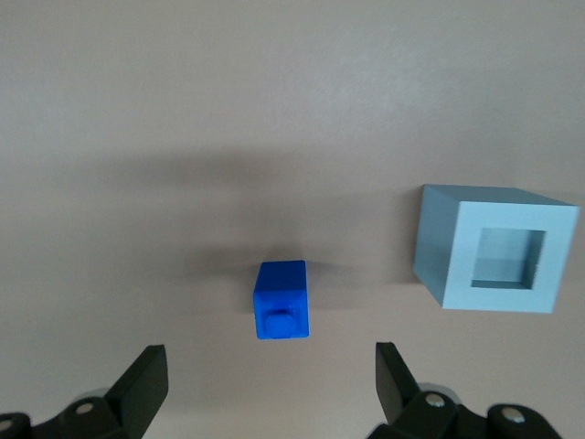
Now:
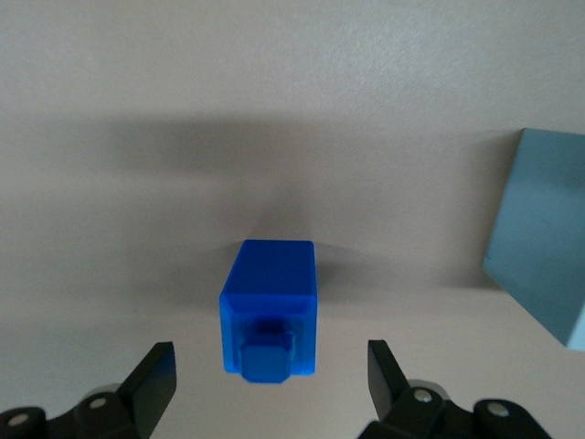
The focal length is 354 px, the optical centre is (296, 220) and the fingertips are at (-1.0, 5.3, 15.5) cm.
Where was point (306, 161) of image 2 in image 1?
[297, 211]
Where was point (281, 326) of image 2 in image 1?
[288, 308]
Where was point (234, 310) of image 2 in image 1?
[261, 300]
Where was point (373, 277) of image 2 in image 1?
[343, 280]
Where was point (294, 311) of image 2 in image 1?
[295, 298]
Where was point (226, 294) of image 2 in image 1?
[256, 292]
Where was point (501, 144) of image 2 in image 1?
[412, 194]
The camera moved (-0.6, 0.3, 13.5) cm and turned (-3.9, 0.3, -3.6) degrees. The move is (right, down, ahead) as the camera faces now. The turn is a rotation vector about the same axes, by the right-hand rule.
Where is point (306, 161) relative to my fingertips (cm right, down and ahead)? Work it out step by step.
In image 1: (297, 211)
Lens distortion: small
Corrected for the turn = (297, 211) rotated by (3.9, -0.3, 3.6) degrees = (296, 187)
Disparity in y = 187 − 161 = 26 px
Pixels from centre = 187 − 220 = -33 px
Depth = (focal length × move down − pixels from centre × move ahead) ÷ disparity = (354 × 0.3 − (-33) × 13.5) ÷ 26 = (106.2 − (-445.5)) ÷ 26 = 551.7 ÷ 26 = 21.2 cm
Right of the camera = (x − centre x) × depth ÷ focal length = (306 − 296) × 21.2 ÷ 354 = 0.6 cm
Down from the camera = (y − centre y) × depth ÷ focal length = (161 − 220) × 21.2 ÷ 354 = -3.5 cm
From the fingertips = (right, down, depth) − fingertips = (0.6, -3.5, 21.2) − (-1.0, 5.3, 15.5) = (1.6, -8.8, 5.7) cm
If I closed now, would that point be between the fingertips? no
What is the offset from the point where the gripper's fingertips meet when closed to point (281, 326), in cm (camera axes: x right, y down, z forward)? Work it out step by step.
In image 1: (288, 308)
Lens distortion: small
Corrected for the turn = (288, 308) rotated by (3.9, -0.3, 3.6) degrees = (282, 282)
Disparity in y = 282 − 326 = -44 px
Pixels from centre = 282 − 220 = 62 px
Depth = (focal length × move down − pixels from centre × move ahead) ÷ disparity = (354 × 0.3 − 62 × 13.5) ÷ (-44) = (106.2 − 837) ÷ (-44) = -730.8 ÷ (-44) = 16.6 cm
Right of the camera = (x − centre x) × depth ÷ focal length = (281 − 296) × 16.6 ÷ 354 = -0.7 cm
Down from the camera = (y − centre y) × depth ÷ focal length = (326 − 220) × 16.6 ÷ 354 = 5.0 cm
From the fingertips = (right, down, depth) − fingertips = (-0.7, 5.0, 16.6) − (-1.0, 5.3, 15.5) = (0.3, -0.3, 1.1) cm
If I closed now, would that point be between the fingertips? maybe
